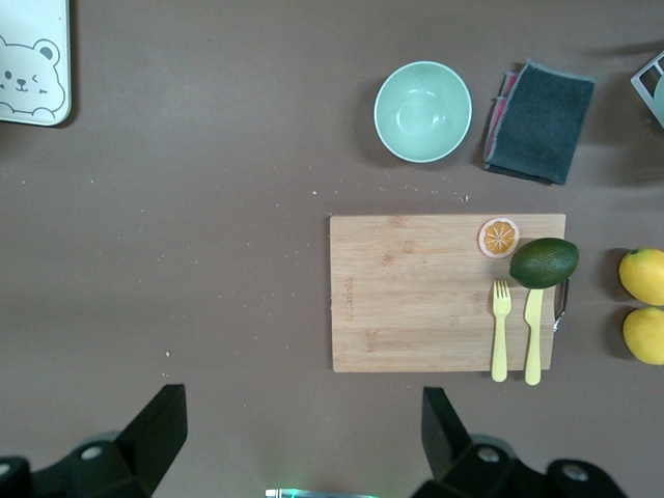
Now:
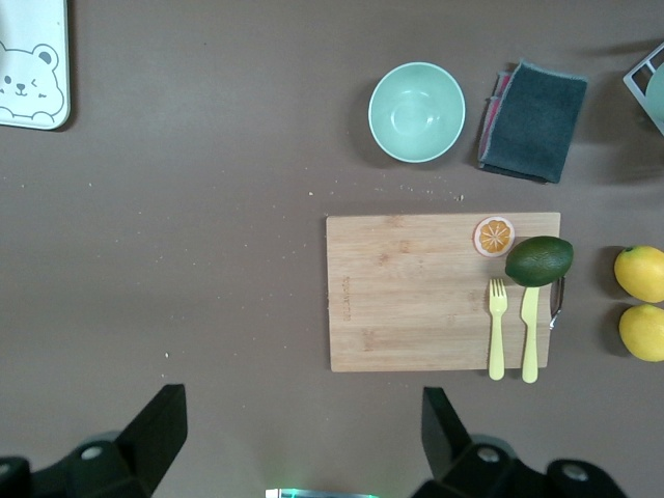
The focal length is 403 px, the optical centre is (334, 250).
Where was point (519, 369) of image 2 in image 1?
[522, 371]
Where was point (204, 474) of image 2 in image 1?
[204, 474]
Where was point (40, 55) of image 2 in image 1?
[42, 50]
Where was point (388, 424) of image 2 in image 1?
[390, 425]
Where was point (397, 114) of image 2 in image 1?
[403, 113]
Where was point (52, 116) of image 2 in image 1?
[53, 112]
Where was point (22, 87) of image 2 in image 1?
[22, 83]
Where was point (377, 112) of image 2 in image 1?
[382, 111]
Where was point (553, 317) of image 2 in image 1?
[557, 320]
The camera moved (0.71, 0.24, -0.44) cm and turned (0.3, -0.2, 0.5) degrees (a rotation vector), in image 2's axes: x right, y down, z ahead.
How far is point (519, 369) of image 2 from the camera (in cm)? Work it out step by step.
In image 1: (522, 371)
Lens distortion: small
Corrected for the turn = (522, 371) rotated by (-0.3, 0.2, -0.5) degrees = (525, 372)
Shift in x = 525 - 519 = 6 px, too small to triangulate
Estimated depth: about 61.5 cm
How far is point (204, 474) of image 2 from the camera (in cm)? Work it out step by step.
In image 1: (204, 474)
Lens distortion: small
Corrected for the turn = (204, 474) rotated by (-0.3, 0.2, -0.5) degrees = (207, 478)
Shift in y = 478 - 474 = 4 px, too small to triangulate
Estimated depth: about 67.3 cm
